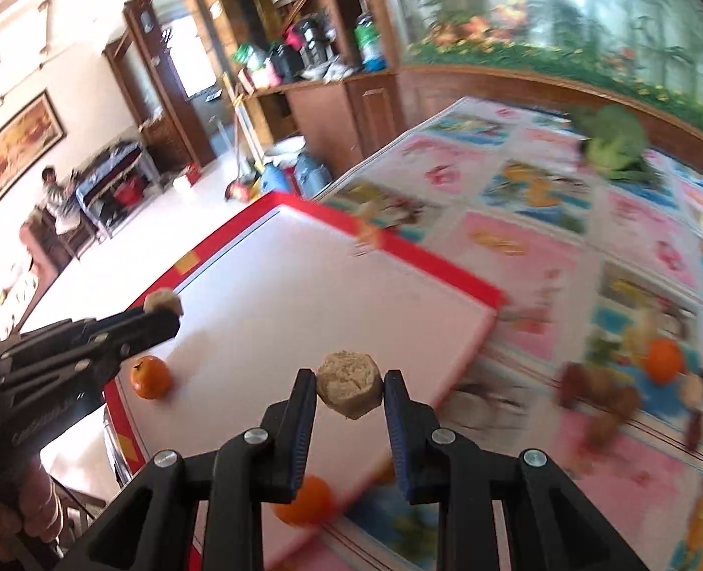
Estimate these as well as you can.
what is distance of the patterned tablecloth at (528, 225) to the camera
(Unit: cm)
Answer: 25.5 cm.
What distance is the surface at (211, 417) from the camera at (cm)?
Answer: 18.4 cm.
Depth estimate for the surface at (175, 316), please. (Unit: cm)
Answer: 14.5 cm.
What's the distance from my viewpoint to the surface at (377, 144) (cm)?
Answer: 143.1 cm.
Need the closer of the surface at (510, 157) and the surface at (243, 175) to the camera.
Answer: The surface at (510, 157).
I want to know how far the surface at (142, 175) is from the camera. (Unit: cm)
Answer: 313.7 cm.
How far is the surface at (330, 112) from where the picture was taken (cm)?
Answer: 135.1 cm.
